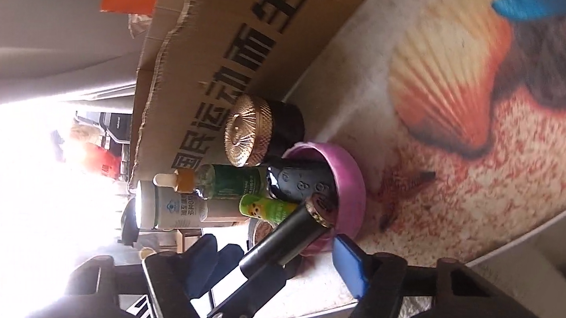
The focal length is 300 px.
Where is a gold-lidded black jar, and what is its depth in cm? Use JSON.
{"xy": [261, 129], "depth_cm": 21.8}
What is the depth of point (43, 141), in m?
1.931
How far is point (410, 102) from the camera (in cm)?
15.4
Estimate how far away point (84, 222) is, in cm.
211.5
